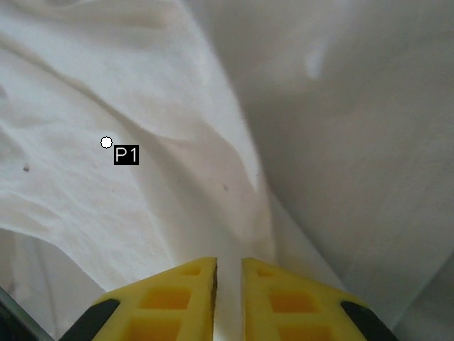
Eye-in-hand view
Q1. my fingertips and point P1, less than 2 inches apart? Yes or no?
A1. no

